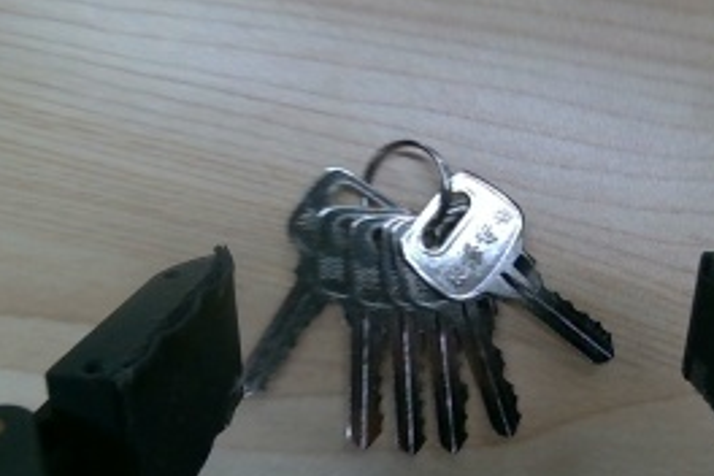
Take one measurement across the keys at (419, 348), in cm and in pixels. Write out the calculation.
True size ≈ 6.1 cm
Edge pixels: (374, 439), (499, 190)
Apparent size = sqrt((499 - 374)^2 + (439 - 190)^2) = 279 px
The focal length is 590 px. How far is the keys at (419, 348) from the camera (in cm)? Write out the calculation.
Distance from the camera = focal length * true size / apparent size = 590 * 6.1 / 279 = 12.9 cm
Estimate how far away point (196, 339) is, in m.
0.080
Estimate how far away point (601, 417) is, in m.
0.130
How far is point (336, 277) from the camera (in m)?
0.128
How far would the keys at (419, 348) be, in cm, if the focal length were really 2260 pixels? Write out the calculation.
Distance from the camera = focal length * true size / apparent size = 2260 * 6.1 / 279 = 49.4 cm
